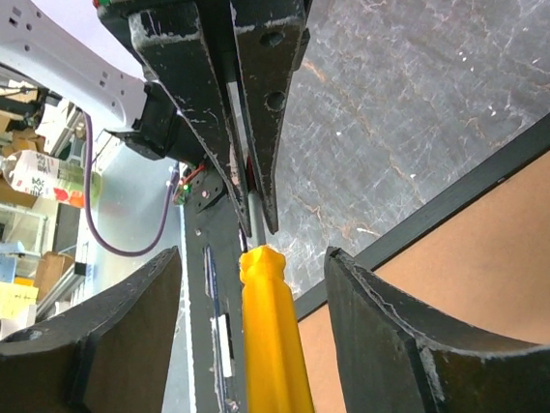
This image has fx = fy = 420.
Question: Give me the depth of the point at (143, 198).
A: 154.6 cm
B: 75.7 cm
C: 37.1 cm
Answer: B

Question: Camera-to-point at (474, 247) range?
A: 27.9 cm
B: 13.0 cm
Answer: A

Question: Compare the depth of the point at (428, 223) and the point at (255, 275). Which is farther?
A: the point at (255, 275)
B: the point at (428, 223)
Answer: B

